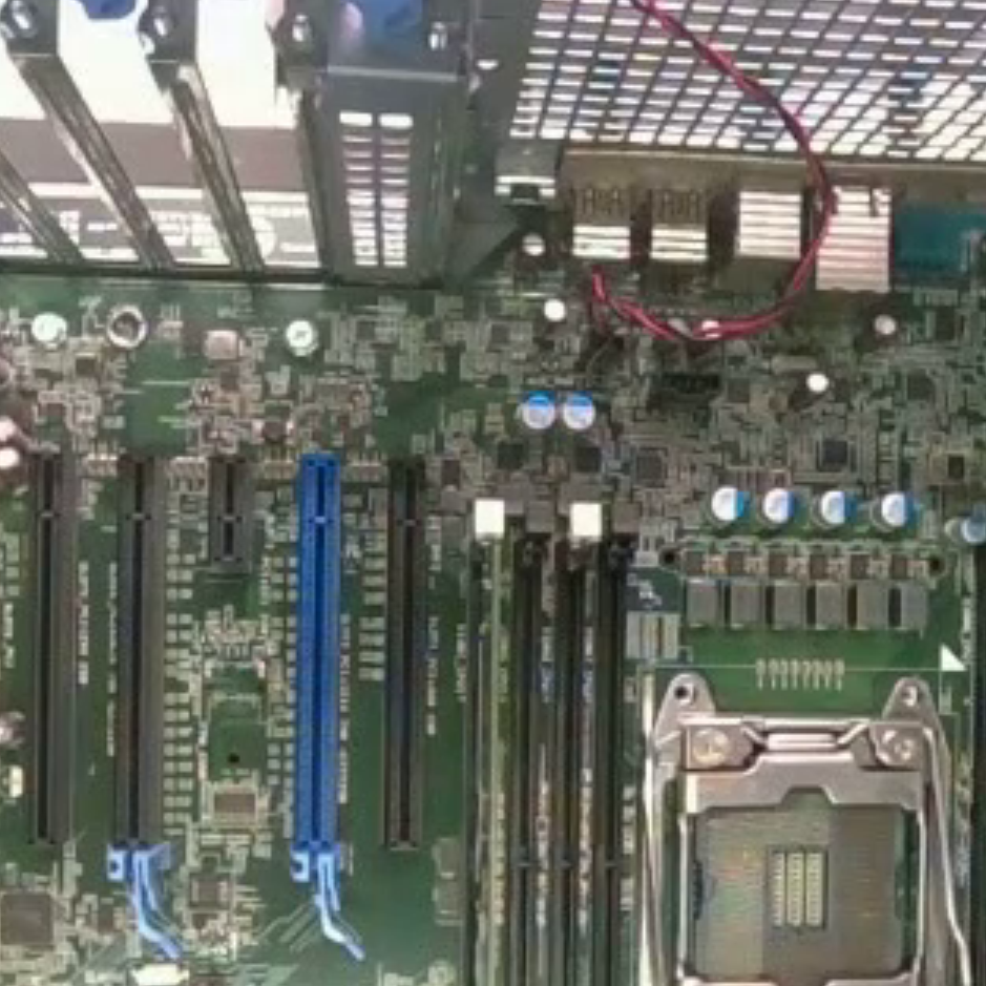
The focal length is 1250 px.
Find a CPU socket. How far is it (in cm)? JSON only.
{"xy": [795, 877], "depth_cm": 30.1}
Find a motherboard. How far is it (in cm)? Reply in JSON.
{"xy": [496, 691], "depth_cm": 29.5}
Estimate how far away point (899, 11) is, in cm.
20.5
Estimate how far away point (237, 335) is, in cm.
29.3
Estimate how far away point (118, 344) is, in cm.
29.0
